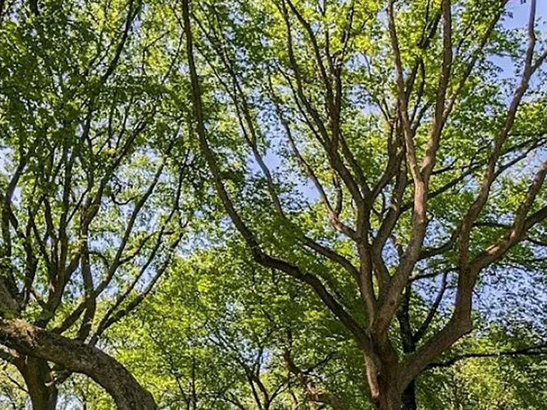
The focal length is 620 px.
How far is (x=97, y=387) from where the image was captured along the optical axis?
1764cm

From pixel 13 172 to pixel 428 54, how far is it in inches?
275

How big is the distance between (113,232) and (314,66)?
15.5 ft

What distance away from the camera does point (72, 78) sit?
8.41m

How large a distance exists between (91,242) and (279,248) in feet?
11.5

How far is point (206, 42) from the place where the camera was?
1014cm

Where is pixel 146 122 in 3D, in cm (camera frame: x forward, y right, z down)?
(1029, -209, -135)

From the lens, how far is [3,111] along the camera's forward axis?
760 centimetres

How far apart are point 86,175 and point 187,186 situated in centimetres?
219

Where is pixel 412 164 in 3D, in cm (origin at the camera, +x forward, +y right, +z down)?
(775, 173, -51)

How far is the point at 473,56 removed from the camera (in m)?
8.44

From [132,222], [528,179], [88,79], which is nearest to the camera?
[88,79]

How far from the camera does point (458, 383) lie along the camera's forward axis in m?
16.4

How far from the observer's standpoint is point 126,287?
1185cm

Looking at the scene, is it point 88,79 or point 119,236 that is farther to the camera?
point 119,236

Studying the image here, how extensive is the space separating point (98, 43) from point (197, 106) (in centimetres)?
191

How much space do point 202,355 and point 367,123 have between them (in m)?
6.24

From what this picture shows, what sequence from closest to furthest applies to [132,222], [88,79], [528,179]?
1. [88,79]
2. [132,222]
3. [528,179]

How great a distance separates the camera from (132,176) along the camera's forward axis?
1202 centimetres

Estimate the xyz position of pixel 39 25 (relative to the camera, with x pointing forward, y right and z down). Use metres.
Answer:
(7.58, -2.83, -2.17)

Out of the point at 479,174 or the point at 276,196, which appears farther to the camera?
the point at 479,174

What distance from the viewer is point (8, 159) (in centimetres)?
1092
